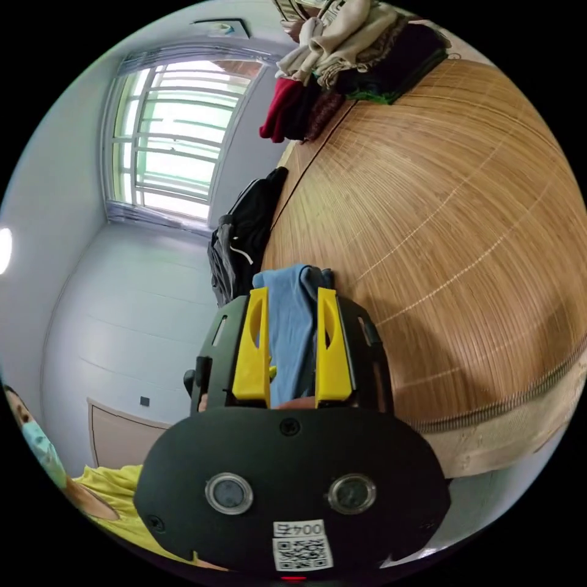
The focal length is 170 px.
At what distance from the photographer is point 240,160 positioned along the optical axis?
141.3 centimetres

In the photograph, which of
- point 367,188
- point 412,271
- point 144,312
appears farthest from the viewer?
point 144,312

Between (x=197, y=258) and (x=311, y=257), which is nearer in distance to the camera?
(x=311, y=257)

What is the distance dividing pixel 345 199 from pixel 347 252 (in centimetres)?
10.8

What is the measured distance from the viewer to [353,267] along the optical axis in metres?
0.21

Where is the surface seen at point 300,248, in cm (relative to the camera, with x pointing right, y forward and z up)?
(1.2, 38.8, 11.6)

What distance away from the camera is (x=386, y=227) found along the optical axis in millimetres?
170

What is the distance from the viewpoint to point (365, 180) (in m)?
0.21

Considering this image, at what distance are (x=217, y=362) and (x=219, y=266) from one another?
88.0 centimetres

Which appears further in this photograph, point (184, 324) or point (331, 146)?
point (184, 324)

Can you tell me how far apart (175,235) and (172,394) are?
2.11 meters

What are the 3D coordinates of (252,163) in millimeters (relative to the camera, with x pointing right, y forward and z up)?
(-457, 1456, 1433)

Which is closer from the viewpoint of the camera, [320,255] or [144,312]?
[320,255]

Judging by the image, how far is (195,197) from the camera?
1806mm

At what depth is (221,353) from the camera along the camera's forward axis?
7.3 centimetres

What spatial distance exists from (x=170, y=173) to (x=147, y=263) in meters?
1.22

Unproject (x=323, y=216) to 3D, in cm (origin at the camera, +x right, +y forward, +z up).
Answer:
(5.7, 31.3, 16.2)

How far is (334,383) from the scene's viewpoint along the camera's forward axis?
0.06 metres

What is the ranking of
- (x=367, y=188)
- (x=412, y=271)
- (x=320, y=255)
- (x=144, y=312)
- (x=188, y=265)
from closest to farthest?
(x=412, y=271) < (x=367, y=188) < (x=320, y=255) < (x=144, y=312) < (x=188, y=265)

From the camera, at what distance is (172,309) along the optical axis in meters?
1.65

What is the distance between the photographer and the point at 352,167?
0.25m

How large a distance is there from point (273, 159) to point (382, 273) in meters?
1.94

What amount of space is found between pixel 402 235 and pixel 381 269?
0.04 metres
